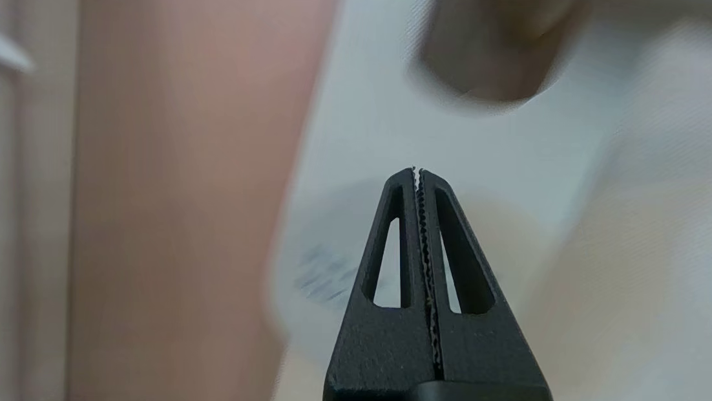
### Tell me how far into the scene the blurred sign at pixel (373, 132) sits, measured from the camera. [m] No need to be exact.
Looks like 0.18m.

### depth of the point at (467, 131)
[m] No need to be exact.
It's roughly 0.16m from the lens.

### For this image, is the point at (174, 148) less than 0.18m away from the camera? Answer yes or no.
No

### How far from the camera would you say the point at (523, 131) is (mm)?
153mm, roughly.

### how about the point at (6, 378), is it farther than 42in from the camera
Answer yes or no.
No

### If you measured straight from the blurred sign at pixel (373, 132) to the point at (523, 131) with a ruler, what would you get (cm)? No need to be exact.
6cm or so.

